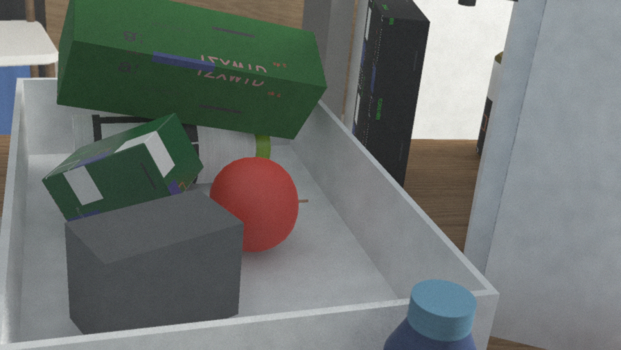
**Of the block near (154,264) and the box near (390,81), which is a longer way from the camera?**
the box

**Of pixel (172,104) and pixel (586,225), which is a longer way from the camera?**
pixel (172,104)

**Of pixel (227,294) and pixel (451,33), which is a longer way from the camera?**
pixel (451,33)

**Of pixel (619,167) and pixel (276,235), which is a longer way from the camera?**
pixel (276,235)

